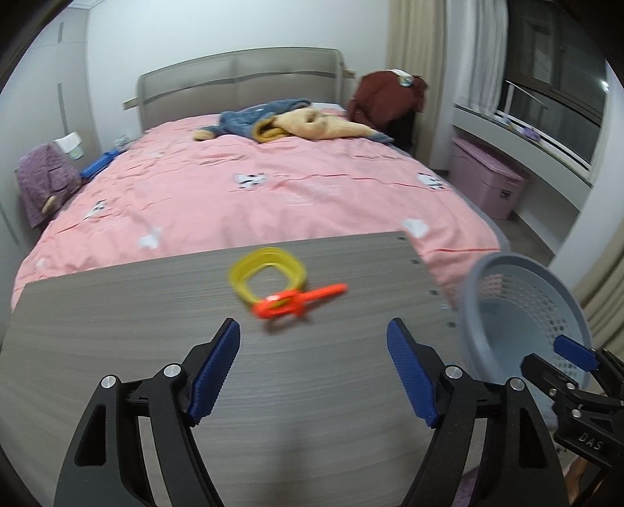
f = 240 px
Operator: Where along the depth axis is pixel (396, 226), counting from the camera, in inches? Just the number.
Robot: 17.9
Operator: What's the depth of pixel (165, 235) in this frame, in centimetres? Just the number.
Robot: 40.5
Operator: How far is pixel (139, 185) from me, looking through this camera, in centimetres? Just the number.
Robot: 61.5
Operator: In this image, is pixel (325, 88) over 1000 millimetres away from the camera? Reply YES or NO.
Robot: YES
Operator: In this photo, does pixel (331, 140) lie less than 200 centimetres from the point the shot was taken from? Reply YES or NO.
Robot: YES
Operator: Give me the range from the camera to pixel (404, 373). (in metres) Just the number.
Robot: 0.090
